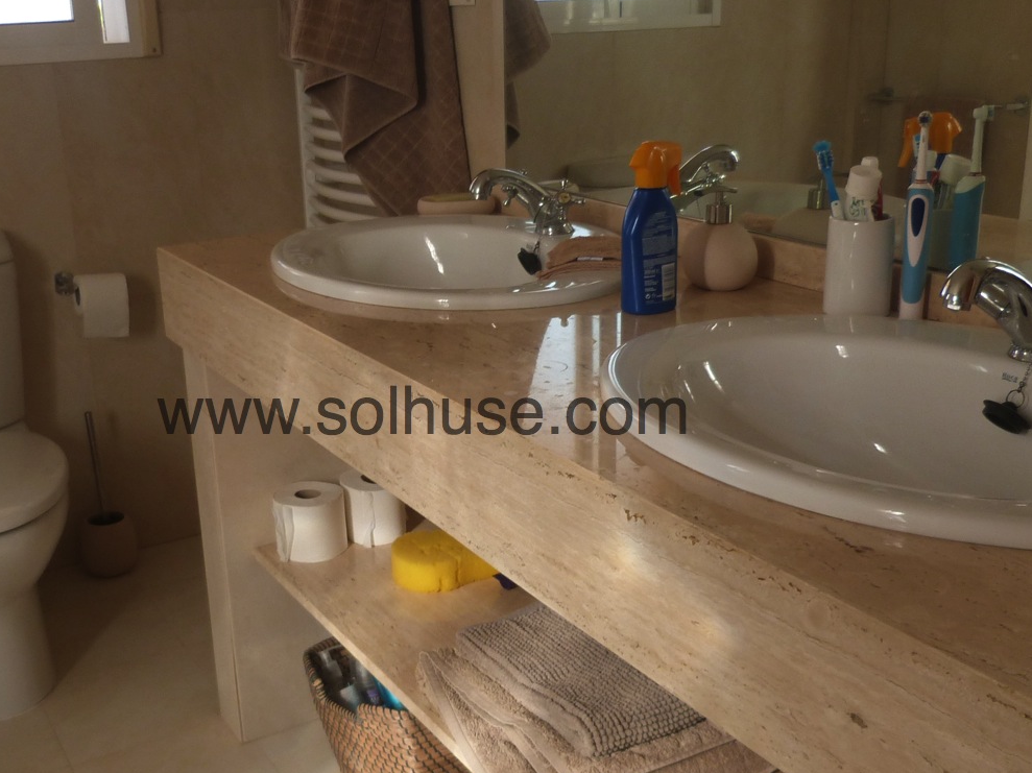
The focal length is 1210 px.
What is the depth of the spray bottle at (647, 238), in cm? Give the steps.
Opposite edges: (653, 140), (647, 314)
True size across the view ≈ 20.8 cm
Size in pixels = √((653 − 647)² + (314 − 140)²) = 174 px
Depth = focal length × true size ÷ size in pixels = 1210 × 20.8 ÷ 174 = 144.6 cm
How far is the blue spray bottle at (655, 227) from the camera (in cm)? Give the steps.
Opposite edges: (653, 141), (647, 314)
True size across the view ≈ 20.8 cm
Size in pixels = √((653 − 647)² + (314 − 141)²) = 173 px
Depth = focal length × true size ÷ size in pixels = 1210 × 20.8 ÷ 173 = 145.5 cm
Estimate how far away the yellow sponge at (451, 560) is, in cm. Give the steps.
Opposite edges: (394, 581), (499, 573)
True size across the view ≈ 15.9 cm
Size in pixels = √((499 − 394)² + (581 − 573)²) = 105 px
Depth = focal length × true size ÷ size in pixels = 1210 × 15.9 ÷ 105 = 183.2 cm
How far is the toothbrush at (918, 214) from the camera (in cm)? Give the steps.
Opposite edges: (926, 111), (911, 319)
True size across the view ≈ 23.4 cm
Size in pixels = √((926 − 911)² + (319 − 111)²) = 209 px
Depth = focal length × true size ÷ size in pixels = 1210 × 23.4 ÷ 209 = 135.5 cm
